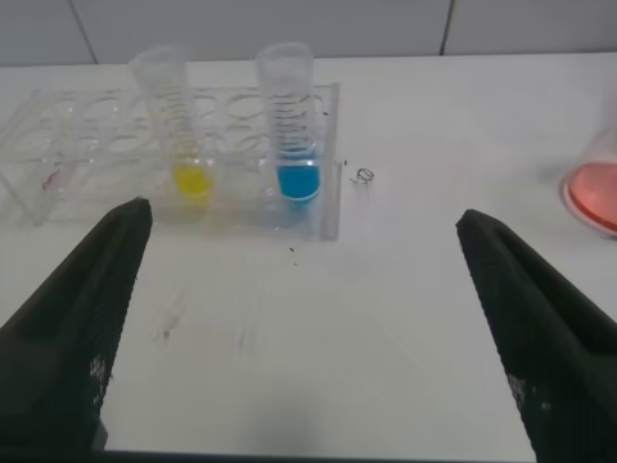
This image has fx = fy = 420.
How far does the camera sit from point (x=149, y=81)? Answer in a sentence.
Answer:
The camera is separated from point (x=149, y=81) by 23.0 centimetres.
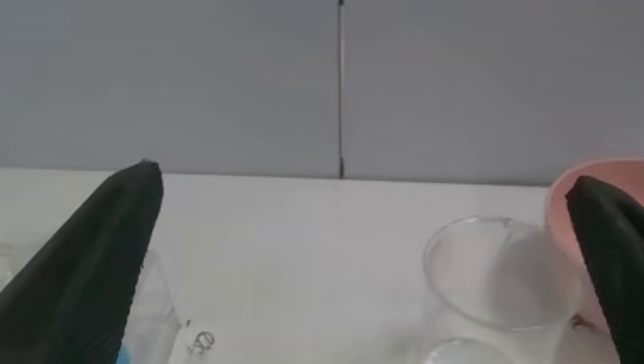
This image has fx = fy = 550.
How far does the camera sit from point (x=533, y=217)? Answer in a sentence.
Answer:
The camera is separated from point (x=533, y=217) by 46.2 centimetres.
